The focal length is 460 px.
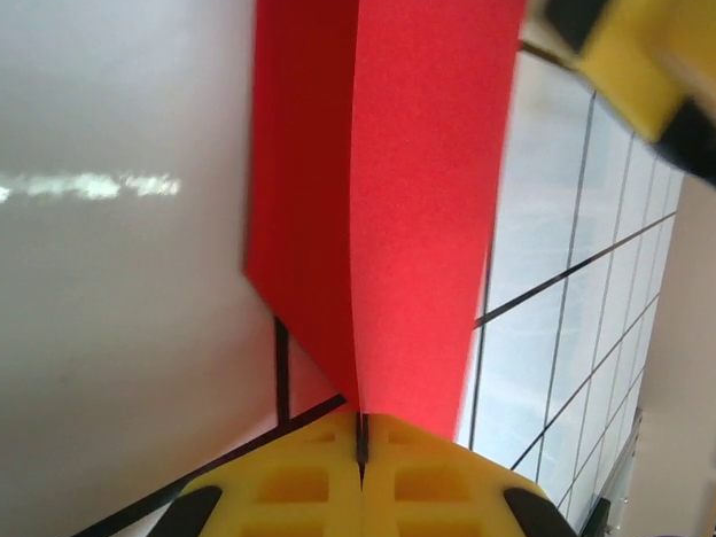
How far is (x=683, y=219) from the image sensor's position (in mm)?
599

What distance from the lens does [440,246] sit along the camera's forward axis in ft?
0.44

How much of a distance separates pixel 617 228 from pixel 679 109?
7.56 inches

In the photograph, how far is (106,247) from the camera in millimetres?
68

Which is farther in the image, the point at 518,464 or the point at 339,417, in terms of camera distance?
the point at 518,464

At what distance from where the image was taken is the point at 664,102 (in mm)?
149

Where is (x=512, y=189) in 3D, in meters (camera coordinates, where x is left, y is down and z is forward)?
(-0.059, -0.030, 0.174)

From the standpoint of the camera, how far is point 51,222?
0.204 ft

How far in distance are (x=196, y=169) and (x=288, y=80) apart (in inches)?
0.92

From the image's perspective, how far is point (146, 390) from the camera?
77 mm

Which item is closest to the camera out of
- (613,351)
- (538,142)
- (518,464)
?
(538,142)

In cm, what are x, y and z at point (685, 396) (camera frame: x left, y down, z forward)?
(-46.5, 18.2, 63.8)

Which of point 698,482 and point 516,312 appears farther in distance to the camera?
point 698,482

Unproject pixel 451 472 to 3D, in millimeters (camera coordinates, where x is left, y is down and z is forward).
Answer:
(-14, 31, 69)

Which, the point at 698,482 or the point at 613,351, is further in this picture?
the point at 698,482

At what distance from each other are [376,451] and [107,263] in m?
0.05

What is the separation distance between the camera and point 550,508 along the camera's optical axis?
58 mm

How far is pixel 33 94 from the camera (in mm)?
58

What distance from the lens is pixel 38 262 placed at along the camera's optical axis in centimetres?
6.2

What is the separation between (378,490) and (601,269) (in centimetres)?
29.6

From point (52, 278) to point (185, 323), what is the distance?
0.075 ft

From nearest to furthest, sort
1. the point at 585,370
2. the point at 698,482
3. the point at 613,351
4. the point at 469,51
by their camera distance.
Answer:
the point at 469,51, the point at 585,370, the point at 613,351, the point at 698,482

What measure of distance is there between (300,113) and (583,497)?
1.566 ft
